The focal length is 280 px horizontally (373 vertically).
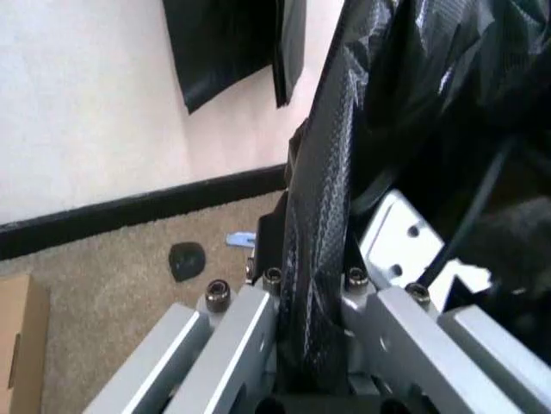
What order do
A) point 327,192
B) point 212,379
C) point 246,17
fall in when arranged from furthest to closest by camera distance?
point 246,17
point 327,192
point 212,379

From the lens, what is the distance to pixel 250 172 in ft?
1.840

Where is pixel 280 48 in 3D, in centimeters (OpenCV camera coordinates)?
(0.8, -15.3, 35.5)

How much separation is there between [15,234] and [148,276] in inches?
7.88

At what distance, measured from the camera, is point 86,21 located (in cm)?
32.4

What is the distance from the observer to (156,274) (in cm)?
46.7

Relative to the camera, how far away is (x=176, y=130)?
1.477 ft

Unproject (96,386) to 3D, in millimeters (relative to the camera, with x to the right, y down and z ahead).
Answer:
(-235, 177, 366)

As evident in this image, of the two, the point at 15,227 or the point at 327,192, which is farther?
the point at 15,227

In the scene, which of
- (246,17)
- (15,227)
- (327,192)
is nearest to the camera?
(327,192)

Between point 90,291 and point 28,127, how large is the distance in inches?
7.68

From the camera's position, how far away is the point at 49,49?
0.324 meters

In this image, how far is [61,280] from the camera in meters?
0.436

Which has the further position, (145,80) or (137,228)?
(137,228)

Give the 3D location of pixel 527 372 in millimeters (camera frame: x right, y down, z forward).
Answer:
(56, 27, 62)

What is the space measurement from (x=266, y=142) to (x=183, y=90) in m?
0.210

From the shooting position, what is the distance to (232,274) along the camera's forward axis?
0.490 meters

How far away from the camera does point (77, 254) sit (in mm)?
462

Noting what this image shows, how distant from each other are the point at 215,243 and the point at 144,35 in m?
0.276

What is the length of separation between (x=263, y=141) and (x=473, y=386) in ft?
1.637

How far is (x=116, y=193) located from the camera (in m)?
0.467

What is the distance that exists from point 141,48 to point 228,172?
0.224m

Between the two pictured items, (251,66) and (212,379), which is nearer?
(212,379)
